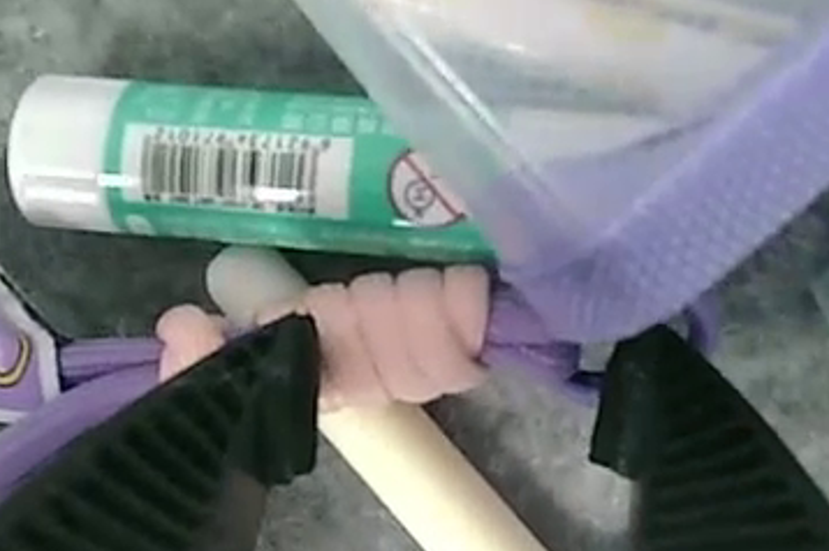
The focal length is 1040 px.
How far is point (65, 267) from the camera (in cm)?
15.3
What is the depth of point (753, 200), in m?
0.110
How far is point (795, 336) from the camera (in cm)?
13.3
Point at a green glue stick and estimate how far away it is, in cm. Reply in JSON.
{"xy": [241, 170], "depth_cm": 12.6}
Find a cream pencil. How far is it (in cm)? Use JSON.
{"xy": [459, 512], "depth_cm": 13.7}
